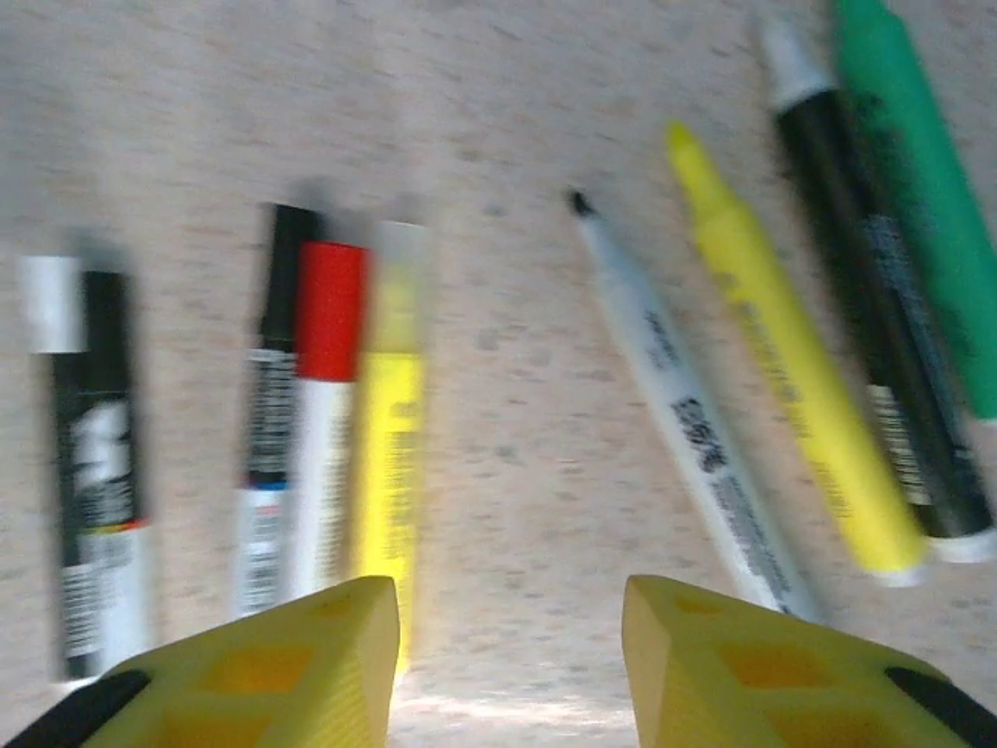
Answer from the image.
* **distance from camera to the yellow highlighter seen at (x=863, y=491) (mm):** 141
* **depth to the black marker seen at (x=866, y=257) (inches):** 5
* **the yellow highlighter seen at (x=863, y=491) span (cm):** 13
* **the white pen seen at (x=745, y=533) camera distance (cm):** 15
